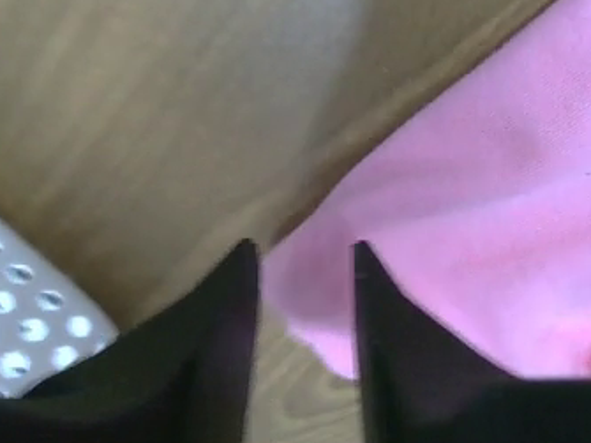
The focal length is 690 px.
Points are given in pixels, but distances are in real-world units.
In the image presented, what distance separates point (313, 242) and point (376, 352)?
74 mm

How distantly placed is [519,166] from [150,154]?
0.092 metres

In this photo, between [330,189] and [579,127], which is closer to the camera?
[579,127]

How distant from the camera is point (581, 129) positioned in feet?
0.434

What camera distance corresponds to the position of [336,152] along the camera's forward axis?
0.534ft

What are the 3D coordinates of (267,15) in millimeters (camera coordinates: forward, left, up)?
(146, 6, 45)

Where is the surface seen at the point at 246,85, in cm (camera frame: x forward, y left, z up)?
(15.8, 1.1, 3.1)

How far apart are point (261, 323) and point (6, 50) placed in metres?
0.101

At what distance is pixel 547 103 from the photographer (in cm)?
13.3

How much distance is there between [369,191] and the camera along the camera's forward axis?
0.155 meters

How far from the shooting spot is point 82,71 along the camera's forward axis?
0.552ft

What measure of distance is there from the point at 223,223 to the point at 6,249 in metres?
0.060

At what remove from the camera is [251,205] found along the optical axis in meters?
0.179

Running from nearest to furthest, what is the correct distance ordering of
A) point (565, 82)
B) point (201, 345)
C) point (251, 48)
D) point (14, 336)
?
point (201, 345), point (565, 82), point (251, 48), point (14, 336)

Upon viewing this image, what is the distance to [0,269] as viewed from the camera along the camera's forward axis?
18.6cm

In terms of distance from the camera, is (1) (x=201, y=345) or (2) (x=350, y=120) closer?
(1) (x=201, y=345)

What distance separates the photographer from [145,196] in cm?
18.7

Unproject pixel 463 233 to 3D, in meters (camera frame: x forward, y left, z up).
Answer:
(0.153, -0.037, -0.003)

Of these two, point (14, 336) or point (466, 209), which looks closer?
point (466, 209)

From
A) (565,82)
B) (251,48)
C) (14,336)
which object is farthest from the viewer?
(14,336)

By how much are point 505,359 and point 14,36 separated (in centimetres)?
14.6

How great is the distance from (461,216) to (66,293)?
0.114m

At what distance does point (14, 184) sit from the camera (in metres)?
0.198
